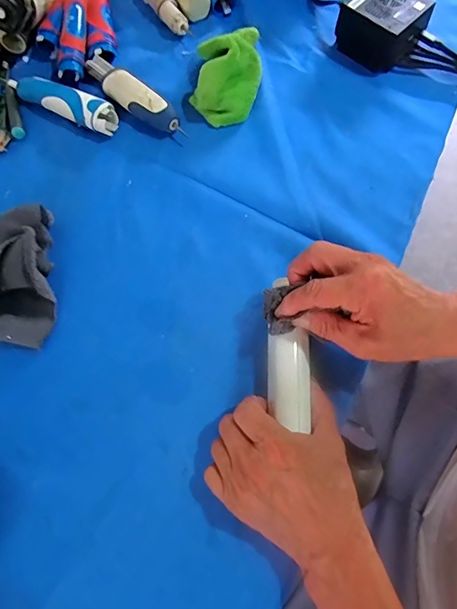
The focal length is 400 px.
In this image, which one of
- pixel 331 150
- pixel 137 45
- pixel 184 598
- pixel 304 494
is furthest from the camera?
pixel 137 45

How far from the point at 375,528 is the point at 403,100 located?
1.522ft

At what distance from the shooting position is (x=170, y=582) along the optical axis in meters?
0.302

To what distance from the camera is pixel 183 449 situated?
332 mm

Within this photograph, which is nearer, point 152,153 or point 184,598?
point 184,598

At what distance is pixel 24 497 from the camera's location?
0.323 meters

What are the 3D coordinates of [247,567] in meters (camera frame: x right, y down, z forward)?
(0.015, 0.203, 0.302)

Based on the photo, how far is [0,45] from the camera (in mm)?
475

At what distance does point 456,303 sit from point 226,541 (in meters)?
0.252

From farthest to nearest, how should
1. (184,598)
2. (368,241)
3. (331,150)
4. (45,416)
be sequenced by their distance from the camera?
(331,150)
(368,241)
(45,416)
(184,598)

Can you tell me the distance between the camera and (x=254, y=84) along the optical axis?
43.1cm

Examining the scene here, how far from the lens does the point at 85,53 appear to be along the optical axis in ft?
1.475

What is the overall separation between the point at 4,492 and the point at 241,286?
265 millimetres

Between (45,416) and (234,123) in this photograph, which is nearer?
(45,416)

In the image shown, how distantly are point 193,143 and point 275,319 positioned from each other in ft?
0.759

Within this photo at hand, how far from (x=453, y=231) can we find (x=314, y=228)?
82.8cm

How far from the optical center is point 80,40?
44.6cm

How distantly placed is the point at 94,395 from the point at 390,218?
1.067 feet

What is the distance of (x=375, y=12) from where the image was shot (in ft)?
1.368

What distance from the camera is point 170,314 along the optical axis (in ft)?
1.214

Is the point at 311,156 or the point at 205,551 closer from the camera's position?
the point at 205,551

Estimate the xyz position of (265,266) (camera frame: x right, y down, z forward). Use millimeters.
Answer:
(36, -37, 384)

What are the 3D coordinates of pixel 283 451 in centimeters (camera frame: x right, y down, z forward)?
(3.8, 10.2, 27.2)
